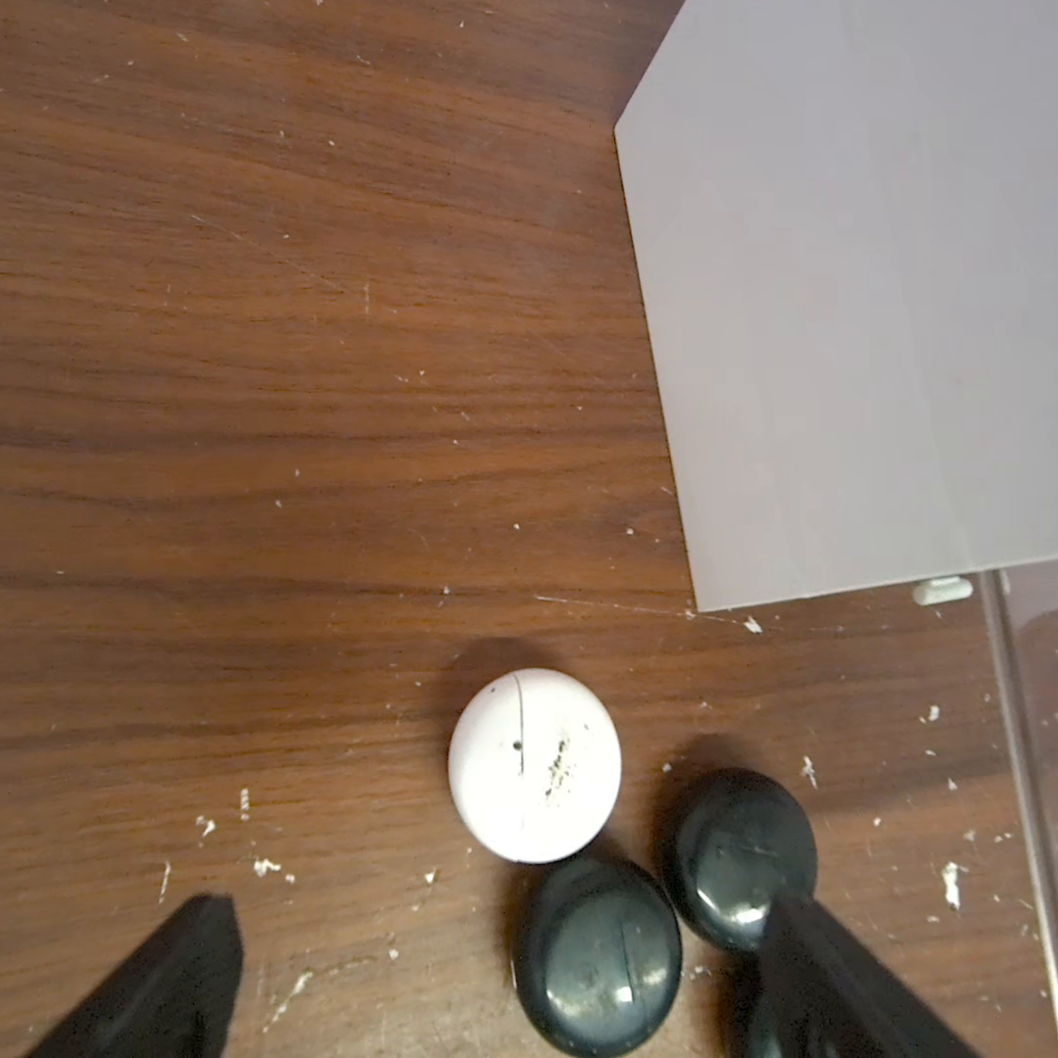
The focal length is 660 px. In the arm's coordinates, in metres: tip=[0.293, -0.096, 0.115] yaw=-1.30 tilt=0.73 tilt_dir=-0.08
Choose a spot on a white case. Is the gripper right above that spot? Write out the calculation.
White case: pixel (535, 779)
Spot straight below the gripper: (391, 787)
Error right in the picture: about 0.036 m
Error up in the picture: about 0.003 m
Picture right, in the arm's axes = (cos(yaw), sin(yaw)) = (cos(-1.30), sin(-1.30)) = (0.267, -0.964)
Picture up, in the arm's axes = (-sin(yaw), cos(yaw)) = (0.964, 0.267)
Move = error right * picture right + error up * picture up = 0.036 * (0.267, -0.964) + 0.003 * (0.964, 0.267) = (0.013, -0.034) m
Goal = tip + move = (0.293, -0.096) + (0.013, -0.034) = (0.306, -0.130) m
Length of the move = sqrt(0.013^2 + (-0.034)^2) = 0.036 m
Lined up (within 0.02 m)? 0.036 >= 0.02, so no
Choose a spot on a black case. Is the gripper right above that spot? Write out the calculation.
Black case: pixel (601, 957)
Spot straight below the gripper: (391, 787)
Error right in the picture: about 0.054 m
Error up in the picture: about -0.039 m
Picture right, in the arm's axes = (cos(yaw), sin(yaw)) = (cos(-1.30), sin(-1.30)) = (0.267, -0.964)
Picture up, in the arm's axes = (-sin(yaw), cos(yaw)) = (0.964, 0.267)
Move = error right * picture right + error up * picture up = 0.054 * (0.267, -0.964) + (-0.039) * (0.964, 0.267) = (-0.023, -0.062) m
Goal = tip + move = (0.293, -0.096) + (-0.023, -0.062) = (0.270, -0.158) m
Length of the move = sqrt((-0.023)^2 + (-0.062)^2) = 0.066 m
Lined up (within 0.02 m)? 0.066 >= 0.02, so no
